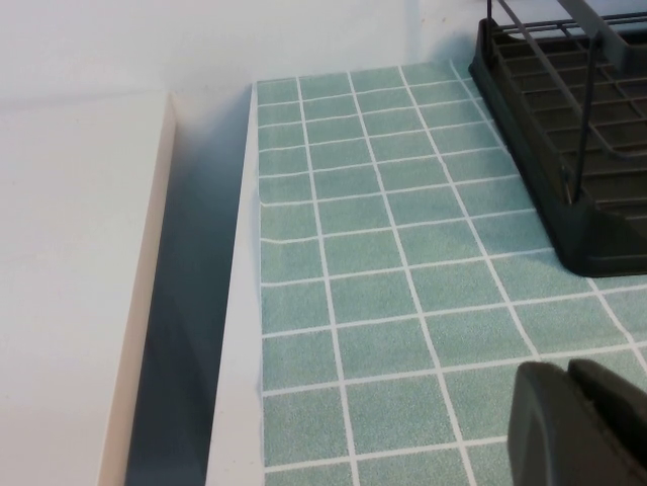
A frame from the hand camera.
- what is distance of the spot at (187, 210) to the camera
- about 69.5 cm
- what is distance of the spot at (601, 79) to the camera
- about 51.9 cm
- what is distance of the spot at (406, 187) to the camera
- about 45.2 cm
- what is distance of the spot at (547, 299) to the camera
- about 35.3 cm
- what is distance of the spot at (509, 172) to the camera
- about 45.5 cm
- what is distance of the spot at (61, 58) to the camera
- about 58.7 cm
